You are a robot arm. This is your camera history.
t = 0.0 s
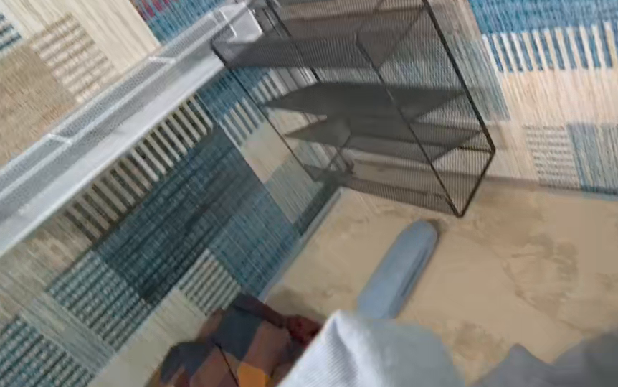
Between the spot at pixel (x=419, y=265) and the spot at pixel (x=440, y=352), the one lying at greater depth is the spot at pixel (x=419, y=265).
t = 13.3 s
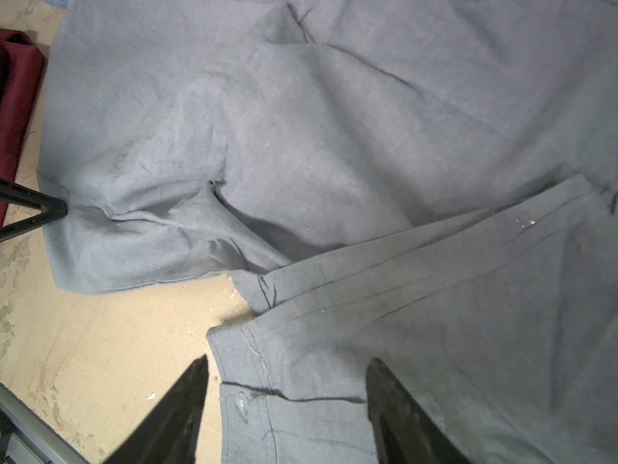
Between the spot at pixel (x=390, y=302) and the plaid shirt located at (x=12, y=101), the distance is 49.4 cm.
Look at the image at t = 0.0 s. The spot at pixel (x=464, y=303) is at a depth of 65.7 cm.
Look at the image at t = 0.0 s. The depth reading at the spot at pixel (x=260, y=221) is 96.6 cm.
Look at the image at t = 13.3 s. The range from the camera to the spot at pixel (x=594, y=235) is 14.2 cm.
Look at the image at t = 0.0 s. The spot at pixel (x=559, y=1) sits 49.6 cm from the camera.
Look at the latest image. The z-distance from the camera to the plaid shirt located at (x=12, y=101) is 30.1 cm.
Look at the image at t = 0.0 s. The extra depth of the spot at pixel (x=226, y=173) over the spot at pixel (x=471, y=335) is 28.7 cm.
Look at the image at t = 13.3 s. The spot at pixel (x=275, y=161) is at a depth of 16.6 cm.
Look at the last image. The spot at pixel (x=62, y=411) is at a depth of 24.6 cm.
